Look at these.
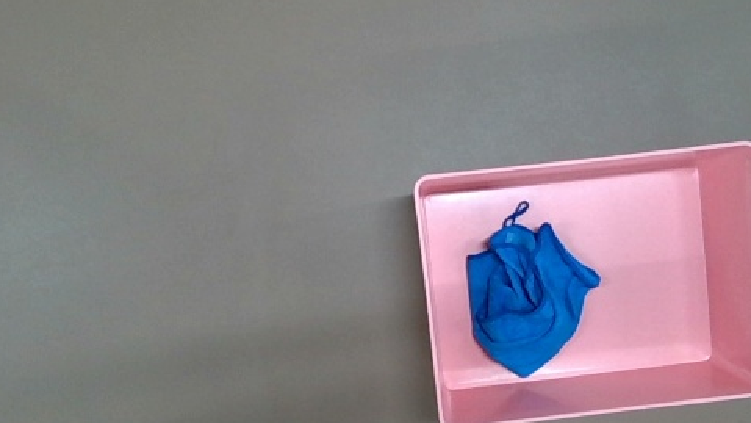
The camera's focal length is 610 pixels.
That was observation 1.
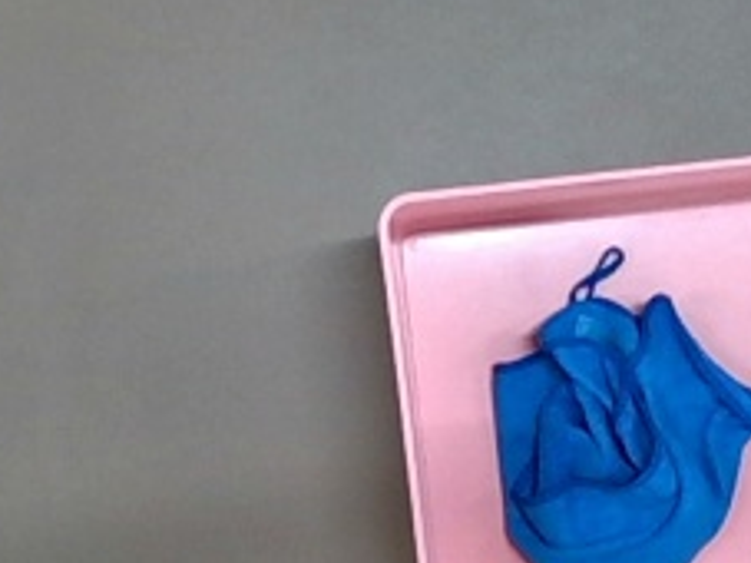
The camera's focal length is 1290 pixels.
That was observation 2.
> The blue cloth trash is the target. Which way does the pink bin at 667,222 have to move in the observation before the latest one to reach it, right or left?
Left.
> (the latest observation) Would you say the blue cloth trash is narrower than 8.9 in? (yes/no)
Yes.
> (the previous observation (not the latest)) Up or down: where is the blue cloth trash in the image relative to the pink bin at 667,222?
Down.
